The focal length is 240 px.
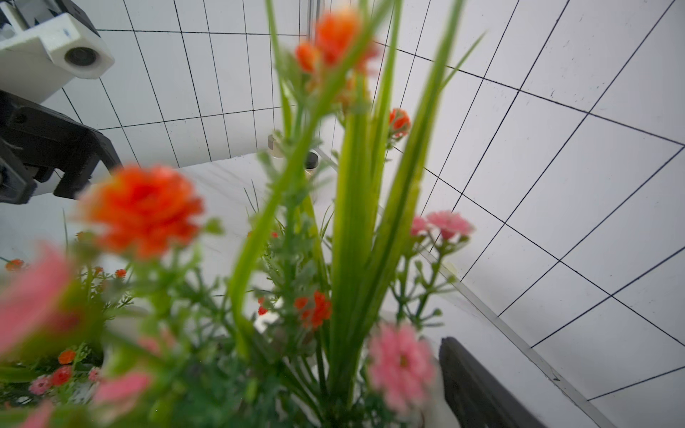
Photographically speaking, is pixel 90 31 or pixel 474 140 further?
pixel 474 140

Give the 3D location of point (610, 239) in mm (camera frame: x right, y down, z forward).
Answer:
(325, 29, 280)

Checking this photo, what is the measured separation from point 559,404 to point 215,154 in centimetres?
85.1

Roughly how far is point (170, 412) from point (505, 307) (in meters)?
0.487

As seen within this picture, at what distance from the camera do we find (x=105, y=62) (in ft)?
0.645

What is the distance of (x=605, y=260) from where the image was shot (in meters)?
0.288

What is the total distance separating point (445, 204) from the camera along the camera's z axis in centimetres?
45.4

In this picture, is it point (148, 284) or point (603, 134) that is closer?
point (148, 284)

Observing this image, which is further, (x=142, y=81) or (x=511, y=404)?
(x=142, y=81)

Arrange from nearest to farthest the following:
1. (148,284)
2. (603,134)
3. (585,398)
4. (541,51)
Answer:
(148,284) < (603,134) < (541,51) < (585,398)

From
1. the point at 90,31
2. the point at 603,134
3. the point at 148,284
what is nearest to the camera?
the point at 148,284

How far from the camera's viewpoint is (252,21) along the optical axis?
571 millimetres

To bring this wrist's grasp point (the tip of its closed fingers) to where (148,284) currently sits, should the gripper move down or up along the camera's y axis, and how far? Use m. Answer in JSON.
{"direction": "up", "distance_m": 0.038}

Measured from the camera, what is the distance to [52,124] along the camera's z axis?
0.655 feet

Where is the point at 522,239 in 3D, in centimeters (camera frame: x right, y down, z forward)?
(28.4, 3.6, 35.9)

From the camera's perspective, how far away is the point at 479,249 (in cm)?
41.8

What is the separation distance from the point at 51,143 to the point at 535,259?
1.877ft

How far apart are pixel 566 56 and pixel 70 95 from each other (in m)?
0.823

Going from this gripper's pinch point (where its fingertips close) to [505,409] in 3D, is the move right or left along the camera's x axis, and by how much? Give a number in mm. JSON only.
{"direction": "right", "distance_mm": 45}

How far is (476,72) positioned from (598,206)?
225 millimetres

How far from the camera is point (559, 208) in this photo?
0.312 m

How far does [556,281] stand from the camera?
33.5 centimetres

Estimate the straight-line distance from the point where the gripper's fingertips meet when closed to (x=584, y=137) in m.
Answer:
0.369

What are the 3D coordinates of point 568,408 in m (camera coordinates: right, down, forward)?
(0.322, 0.249, 0.327)

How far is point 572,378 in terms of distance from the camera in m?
0.345

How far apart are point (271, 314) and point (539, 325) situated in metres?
0.471

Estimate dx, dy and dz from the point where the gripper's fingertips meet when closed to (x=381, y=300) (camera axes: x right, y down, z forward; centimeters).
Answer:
(1.0, -3.4, -4.5)
